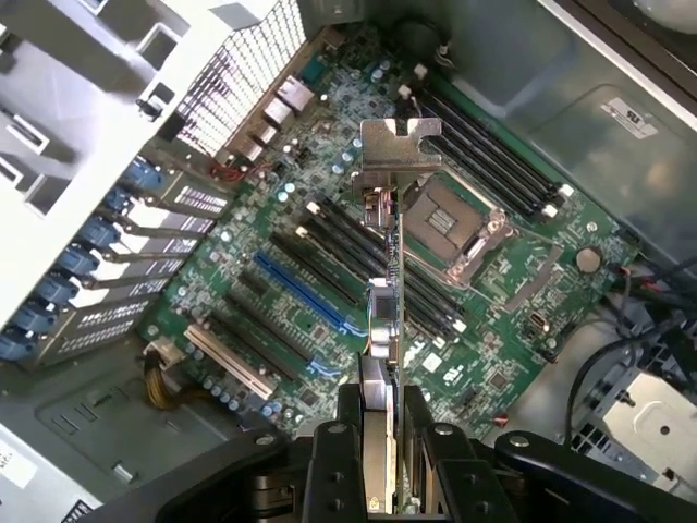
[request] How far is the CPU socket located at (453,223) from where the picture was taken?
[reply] 348 mm.
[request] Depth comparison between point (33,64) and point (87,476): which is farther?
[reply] Point (33,64).
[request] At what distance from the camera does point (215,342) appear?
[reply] 348 mm.
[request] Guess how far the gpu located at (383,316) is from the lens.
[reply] 147 mm.
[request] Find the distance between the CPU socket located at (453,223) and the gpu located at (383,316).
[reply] 220 mm.
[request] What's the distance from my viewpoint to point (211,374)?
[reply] 358 mm.
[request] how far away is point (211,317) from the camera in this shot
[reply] 345 mm.
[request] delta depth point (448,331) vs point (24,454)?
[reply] 128 mm.
